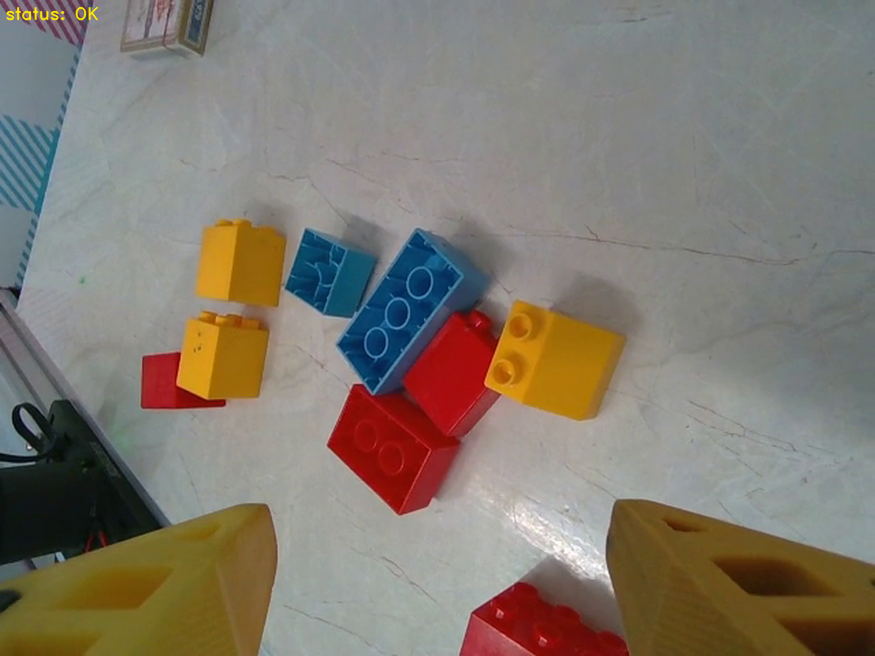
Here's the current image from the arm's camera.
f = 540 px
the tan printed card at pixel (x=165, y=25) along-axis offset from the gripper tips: 34 cm
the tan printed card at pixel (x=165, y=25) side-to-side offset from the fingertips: left: 18 cm
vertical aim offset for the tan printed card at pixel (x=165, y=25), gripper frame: up: 10 cm
